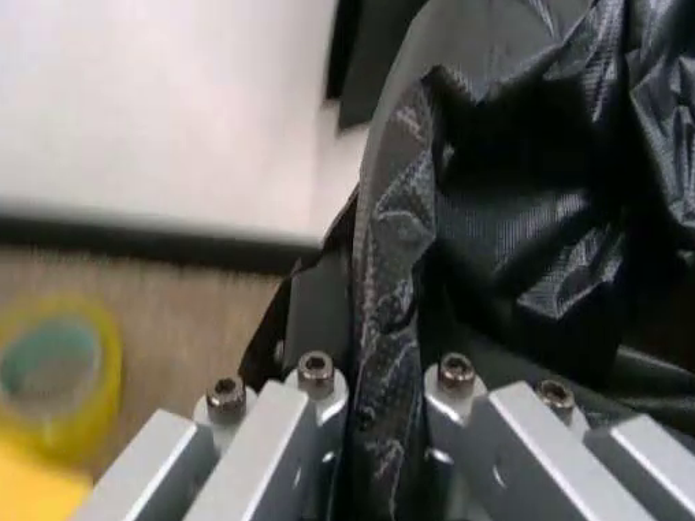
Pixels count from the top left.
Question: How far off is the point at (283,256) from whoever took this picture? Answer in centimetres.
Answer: I'd estimate 53.9 centimetres.

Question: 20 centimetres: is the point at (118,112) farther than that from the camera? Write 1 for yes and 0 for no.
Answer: 1

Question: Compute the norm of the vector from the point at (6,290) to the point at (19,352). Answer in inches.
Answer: Close to 2.9 inches.

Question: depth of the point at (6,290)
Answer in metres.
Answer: About 0.433 metres from the camera.

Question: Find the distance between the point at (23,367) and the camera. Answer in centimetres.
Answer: It's roughly 39.9 centimetres from the lens.

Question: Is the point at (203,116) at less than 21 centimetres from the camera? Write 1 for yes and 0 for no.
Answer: 0

